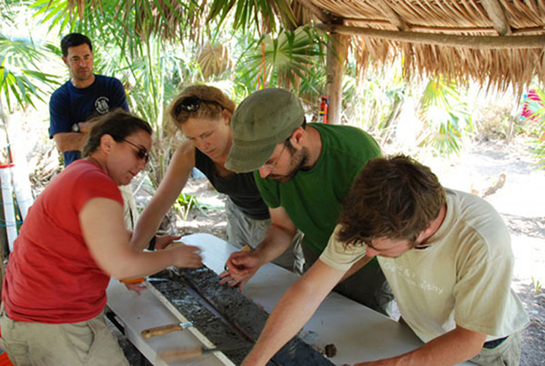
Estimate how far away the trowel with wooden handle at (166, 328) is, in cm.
165.5
